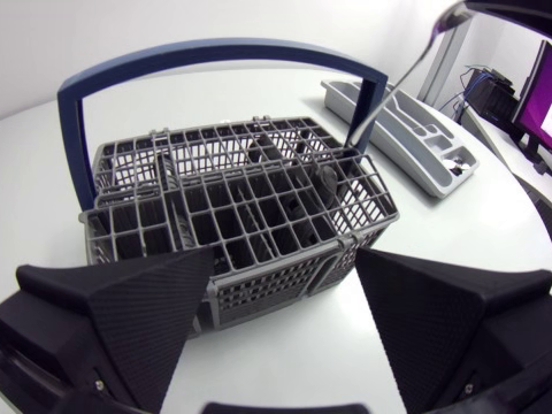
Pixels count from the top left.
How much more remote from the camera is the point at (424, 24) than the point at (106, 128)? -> Roughly 0.410 metres.
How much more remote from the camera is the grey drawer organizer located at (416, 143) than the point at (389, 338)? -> Roughly 0.385 metres.
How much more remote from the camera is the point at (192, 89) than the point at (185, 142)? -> Roughly 0.311 metres.
